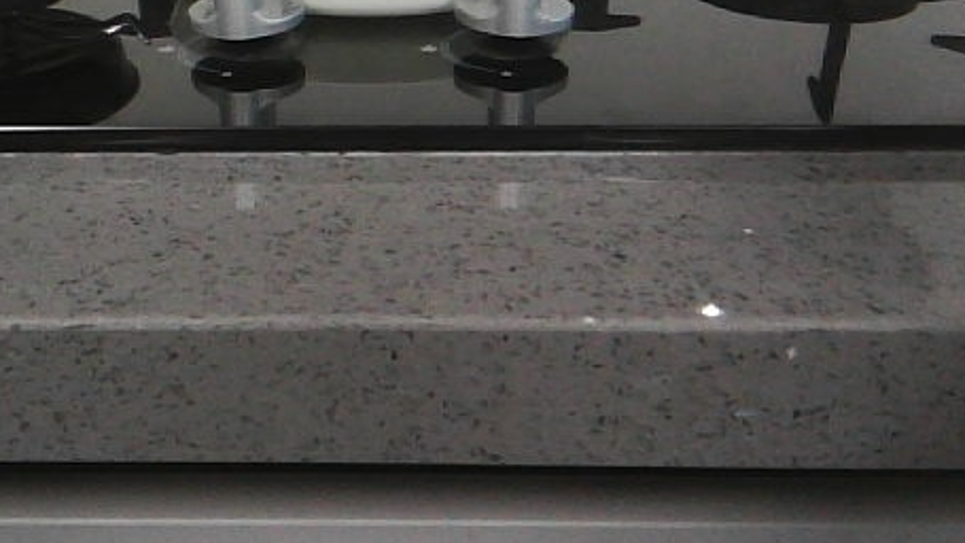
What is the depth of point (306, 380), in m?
0.24
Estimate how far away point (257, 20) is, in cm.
35.2
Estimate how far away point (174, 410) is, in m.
0.24
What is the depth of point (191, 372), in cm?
23.7
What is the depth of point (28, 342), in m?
0.23
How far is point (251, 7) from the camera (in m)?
0.35
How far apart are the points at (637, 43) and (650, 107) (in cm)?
5.6
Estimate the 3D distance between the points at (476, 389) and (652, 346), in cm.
4.0
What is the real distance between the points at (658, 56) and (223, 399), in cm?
66.8
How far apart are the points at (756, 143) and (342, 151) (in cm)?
12.3
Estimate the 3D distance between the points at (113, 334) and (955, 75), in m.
0.82
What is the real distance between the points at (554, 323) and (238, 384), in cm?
7.3
